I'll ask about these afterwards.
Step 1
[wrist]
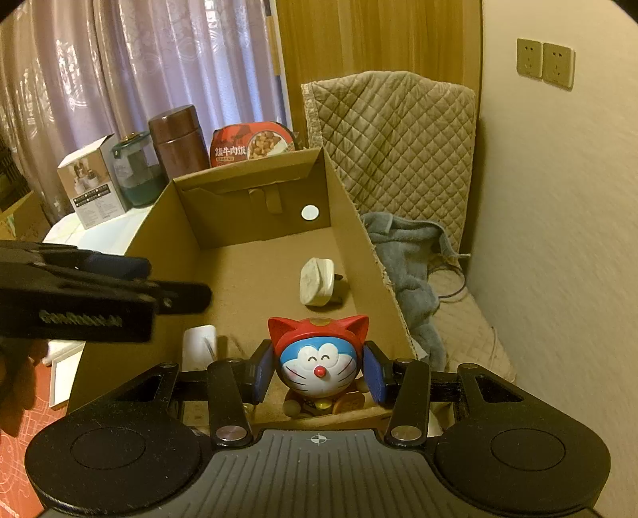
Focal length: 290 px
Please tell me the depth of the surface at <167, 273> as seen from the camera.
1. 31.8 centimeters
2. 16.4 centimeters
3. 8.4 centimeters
1.

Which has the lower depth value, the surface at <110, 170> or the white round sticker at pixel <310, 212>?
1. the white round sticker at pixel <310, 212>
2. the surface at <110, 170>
1.

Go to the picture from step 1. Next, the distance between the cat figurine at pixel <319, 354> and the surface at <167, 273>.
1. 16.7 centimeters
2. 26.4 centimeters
2.

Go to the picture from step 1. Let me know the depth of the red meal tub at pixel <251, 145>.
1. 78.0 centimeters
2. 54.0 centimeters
2.

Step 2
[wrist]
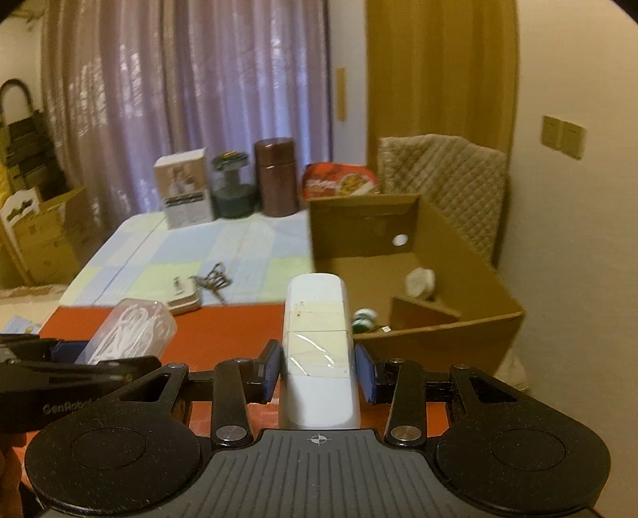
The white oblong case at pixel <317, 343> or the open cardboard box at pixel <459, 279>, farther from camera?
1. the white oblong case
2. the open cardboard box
2.

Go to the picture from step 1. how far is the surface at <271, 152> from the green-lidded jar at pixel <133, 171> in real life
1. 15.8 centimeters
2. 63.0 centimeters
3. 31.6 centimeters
3.

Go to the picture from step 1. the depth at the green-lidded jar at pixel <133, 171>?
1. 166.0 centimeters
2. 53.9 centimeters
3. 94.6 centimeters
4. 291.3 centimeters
2.

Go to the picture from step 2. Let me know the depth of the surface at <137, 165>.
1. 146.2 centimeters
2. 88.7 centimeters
1.

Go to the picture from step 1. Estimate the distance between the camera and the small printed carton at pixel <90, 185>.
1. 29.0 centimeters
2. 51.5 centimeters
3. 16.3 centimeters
2.

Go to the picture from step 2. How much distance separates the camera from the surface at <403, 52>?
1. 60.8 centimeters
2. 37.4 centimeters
1.

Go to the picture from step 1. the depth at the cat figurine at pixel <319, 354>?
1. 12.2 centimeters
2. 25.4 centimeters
1.

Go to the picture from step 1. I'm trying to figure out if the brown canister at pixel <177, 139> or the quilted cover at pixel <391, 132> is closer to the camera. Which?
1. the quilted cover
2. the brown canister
2.

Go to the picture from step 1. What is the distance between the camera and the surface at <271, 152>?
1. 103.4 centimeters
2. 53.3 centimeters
2.

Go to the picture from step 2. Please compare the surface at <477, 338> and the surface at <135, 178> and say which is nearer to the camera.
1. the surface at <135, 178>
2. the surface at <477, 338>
2.

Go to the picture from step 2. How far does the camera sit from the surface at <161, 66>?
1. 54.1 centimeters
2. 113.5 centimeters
2.

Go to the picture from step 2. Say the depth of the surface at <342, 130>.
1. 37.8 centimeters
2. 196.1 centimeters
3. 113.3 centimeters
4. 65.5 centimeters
3.

